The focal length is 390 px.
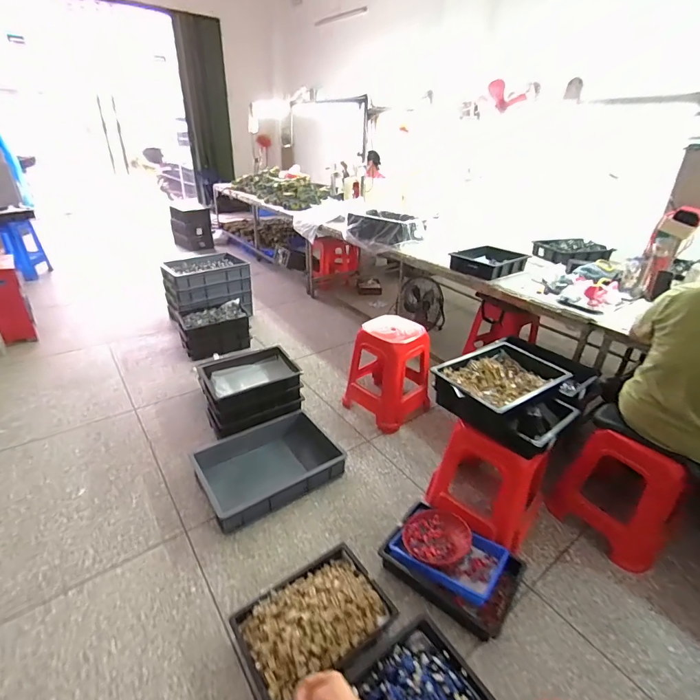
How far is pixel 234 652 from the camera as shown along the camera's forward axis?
45.04 inches

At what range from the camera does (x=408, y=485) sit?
5.574ft

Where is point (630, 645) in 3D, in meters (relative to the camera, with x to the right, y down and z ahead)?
(0.858, 0.902, 1.189)

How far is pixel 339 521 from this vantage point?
153.2 cm

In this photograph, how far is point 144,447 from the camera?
70.66 inches

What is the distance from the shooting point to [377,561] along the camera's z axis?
137.9 centimetres

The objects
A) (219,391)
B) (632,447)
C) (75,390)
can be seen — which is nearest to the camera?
(632,447)

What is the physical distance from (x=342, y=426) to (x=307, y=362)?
24.72 inches

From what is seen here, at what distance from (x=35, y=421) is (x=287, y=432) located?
1.244 m

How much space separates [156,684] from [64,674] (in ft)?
0.852

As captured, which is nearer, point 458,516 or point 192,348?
point 458,516

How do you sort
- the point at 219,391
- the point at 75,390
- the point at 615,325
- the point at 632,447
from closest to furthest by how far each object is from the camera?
the point at 632,447
the point at 615,325
the point at 219,391
the point at 75,390

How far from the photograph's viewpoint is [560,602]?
1296 millimetres

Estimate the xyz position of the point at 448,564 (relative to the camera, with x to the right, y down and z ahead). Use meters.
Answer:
(0.333, 0.725, 1.313)

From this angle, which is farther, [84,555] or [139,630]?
[84,555]

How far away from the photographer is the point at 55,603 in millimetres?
1237

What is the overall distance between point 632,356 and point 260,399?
205.1 centimetres

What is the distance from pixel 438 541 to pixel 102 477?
4.582 ft

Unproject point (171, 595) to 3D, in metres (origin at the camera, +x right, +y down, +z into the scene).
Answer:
(-0.585, 0.804, 1.277)

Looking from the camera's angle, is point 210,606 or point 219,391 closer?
point 210,606

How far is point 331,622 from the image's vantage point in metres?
1.117

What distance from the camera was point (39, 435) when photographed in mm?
1825

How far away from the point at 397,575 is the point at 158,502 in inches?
38.34
